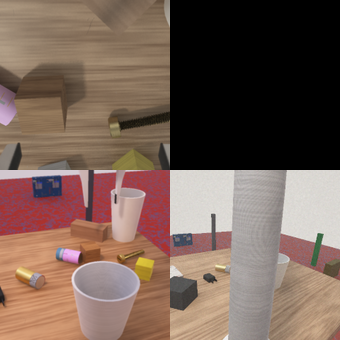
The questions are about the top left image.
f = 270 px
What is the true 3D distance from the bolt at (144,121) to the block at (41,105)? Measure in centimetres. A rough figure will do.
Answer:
9 cm.
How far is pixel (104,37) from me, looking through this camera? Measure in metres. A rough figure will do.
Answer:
0.20 m.
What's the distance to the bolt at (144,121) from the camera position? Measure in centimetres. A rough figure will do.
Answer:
23 cm.
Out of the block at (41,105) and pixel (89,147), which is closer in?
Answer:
The block at (41,105).
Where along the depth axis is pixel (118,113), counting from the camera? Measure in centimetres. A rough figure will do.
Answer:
24 cm.
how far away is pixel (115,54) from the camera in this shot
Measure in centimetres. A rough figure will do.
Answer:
21 cm.
